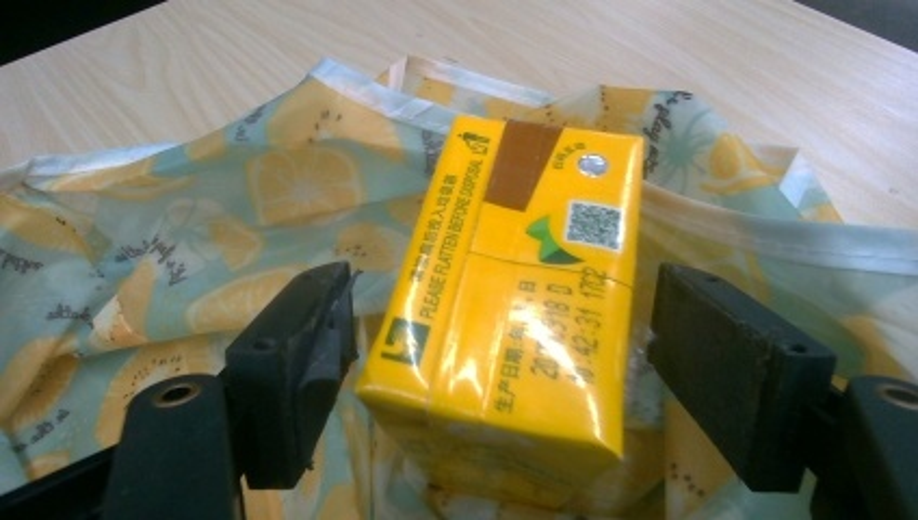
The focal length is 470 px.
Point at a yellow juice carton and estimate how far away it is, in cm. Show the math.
Pixel: (518, 263)
Edges: (393, 296), (627, 326)
Apparent size = √((627 - 393)² + (326 - 296)²) = 236 px
Actual size ≈ 3.9 cm
Depth = focal length × actual size / apparent size = 470 × 3.9 / 236 = 7.8 cm
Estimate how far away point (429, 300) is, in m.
0.080
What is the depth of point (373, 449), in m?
0.163
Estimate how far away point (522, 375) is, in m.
0.073
